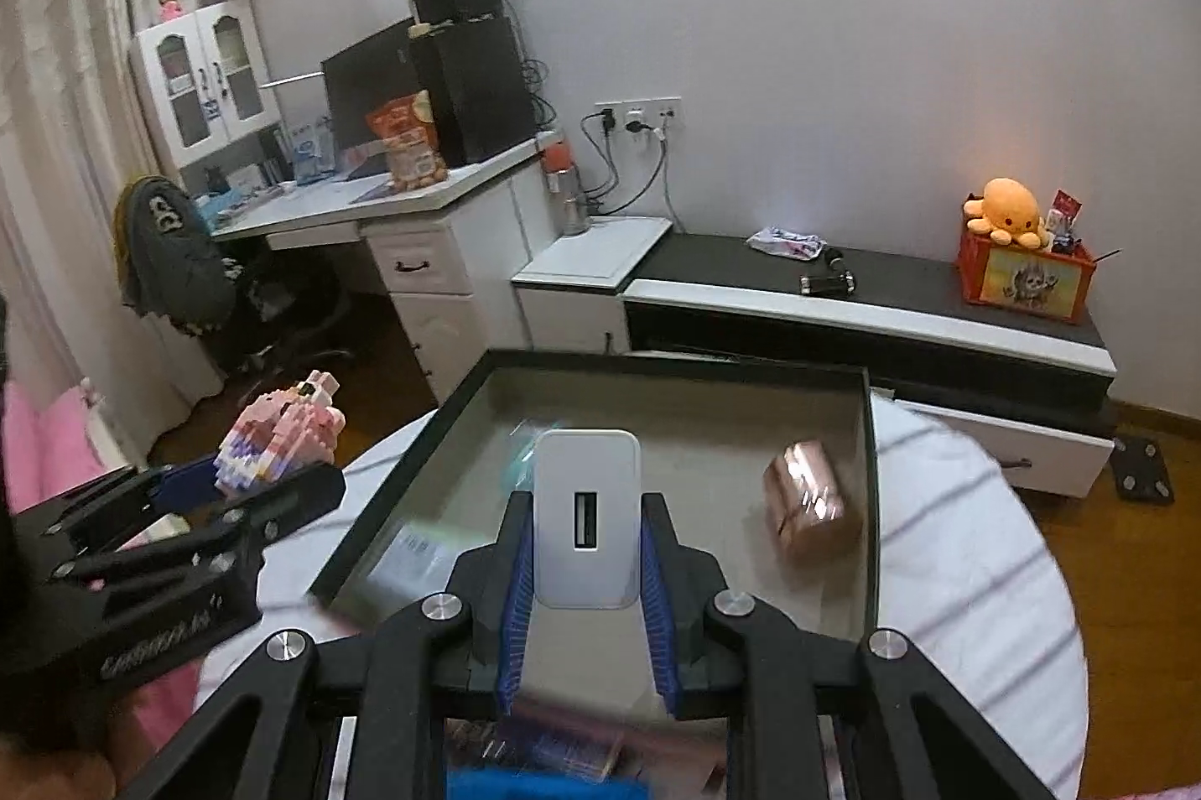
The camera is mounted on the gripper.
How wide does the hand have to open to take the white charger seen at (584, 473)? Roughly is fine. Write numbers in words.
twenty-two millimetres
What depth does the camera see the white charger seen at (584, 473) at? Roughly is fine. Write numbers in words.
one hundred eight millimetres
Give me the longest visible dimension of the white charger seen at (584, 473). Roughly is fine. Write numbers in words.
thirty-eight millimetres
